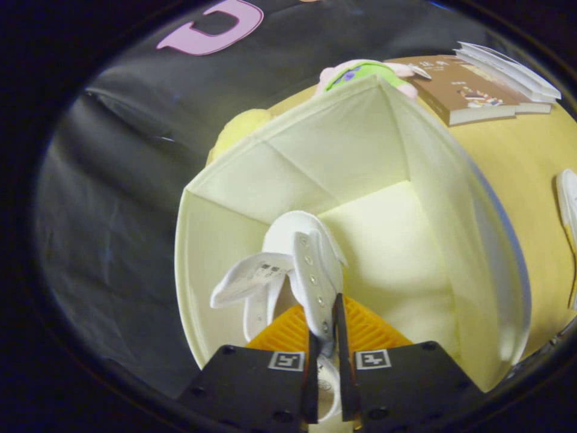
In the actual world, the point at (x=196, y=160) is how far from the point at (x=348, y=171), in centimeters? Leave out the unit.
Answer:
72.9
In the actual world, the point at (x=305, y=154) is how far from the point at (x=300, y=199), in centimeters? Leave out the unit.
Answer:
7.6
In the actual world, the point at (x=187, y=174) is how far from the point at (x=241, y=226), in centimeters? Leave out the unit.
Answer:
59.8
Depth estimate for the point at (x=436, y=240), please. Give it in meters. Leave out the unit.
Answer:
0.166
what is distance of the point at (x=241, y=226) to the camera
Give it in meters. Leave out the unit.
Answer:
0.240
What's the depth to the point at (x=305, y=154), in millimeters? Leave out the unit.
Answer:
163
